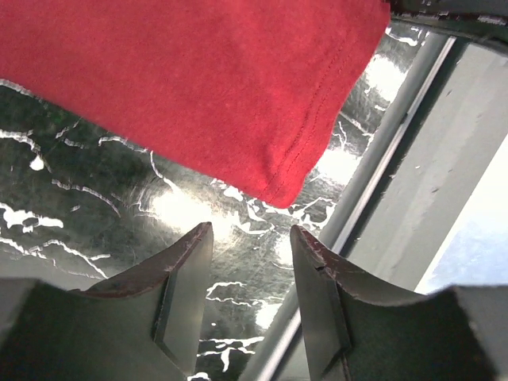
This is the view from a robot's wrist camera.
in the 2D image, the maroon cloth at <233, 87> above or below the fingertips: above
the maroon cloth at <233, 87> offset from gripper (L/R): 0.01 meters left
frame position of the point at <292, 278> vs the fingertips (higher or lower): lower
